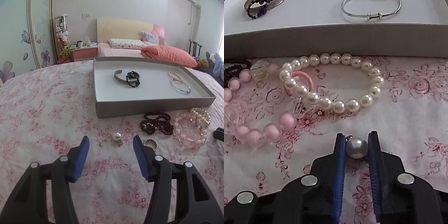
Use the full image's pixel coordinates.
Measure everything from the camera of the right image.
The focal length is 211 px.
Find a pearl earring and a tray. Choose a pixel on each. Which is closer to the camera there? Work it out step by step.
Pearl earring: at (356, 147), depth ≈ 12.1 cm
Tray: at (323, 43), depth ≈ 16.8 cm
Compare the depths: 12.1 < 16.8
Closer: pearl earring
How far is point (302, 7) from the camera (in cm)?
24.8
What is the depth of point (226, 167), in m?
0.123
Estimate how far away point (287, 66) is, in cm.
15.1
